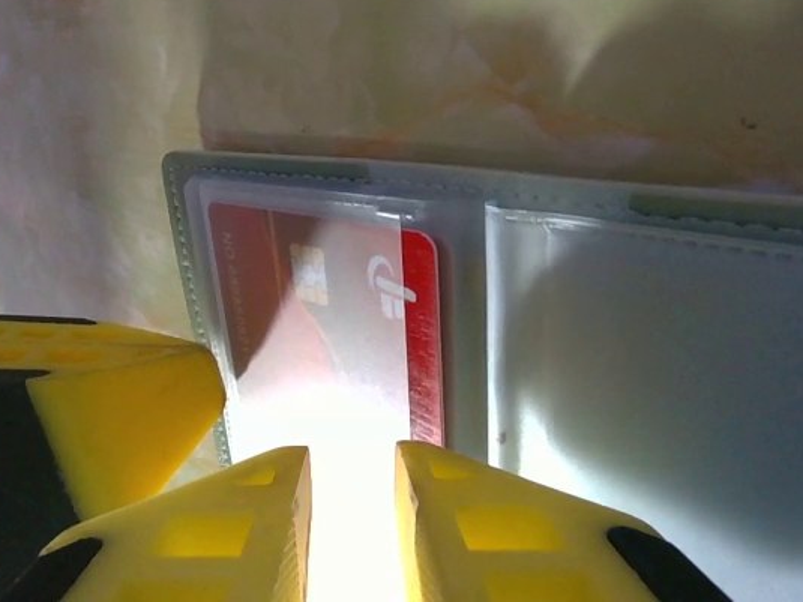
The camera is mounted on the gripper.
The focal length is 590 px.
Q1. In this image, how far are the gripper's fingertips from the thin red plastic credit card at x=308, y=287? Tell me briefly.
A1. Straight-line range from the fingertips to the thin red plastic credit card at x=308, y=287: 3.2 centimeters.

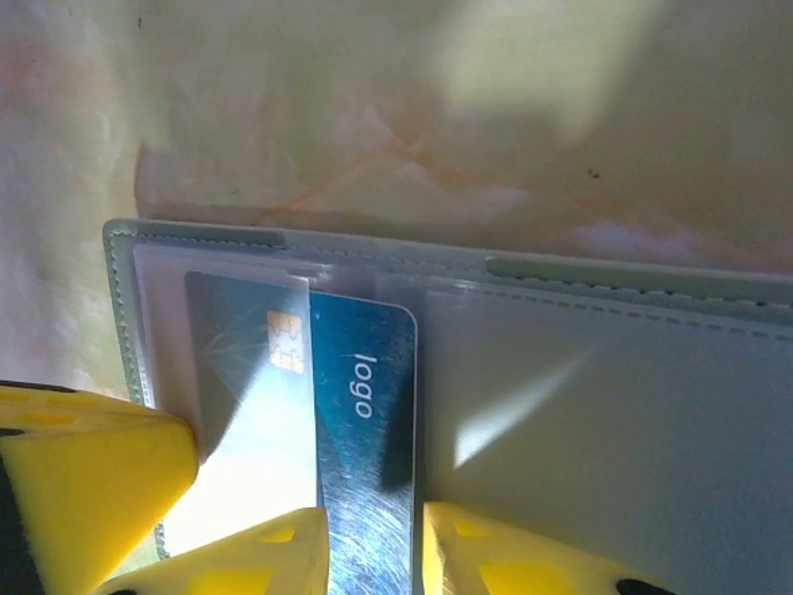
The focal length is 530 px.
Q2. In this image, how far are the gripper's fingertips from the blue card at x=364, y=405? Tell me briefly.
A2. Straight-line range from the fingertips to the blue card at x=364, y=405: 2.3 centimeters.

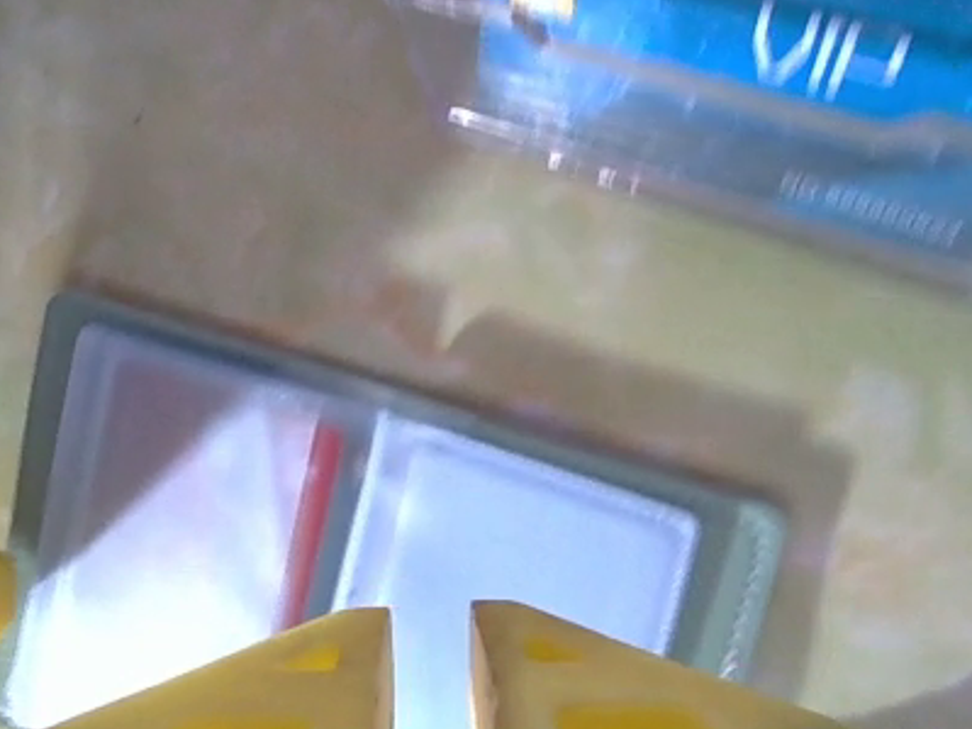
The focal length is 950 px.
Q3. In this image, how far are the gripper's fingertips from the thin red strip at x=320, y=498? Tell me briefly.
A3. Straight-line range from the fingertips to the thin red strip at x=320, y=498: 9.7 centimeters.

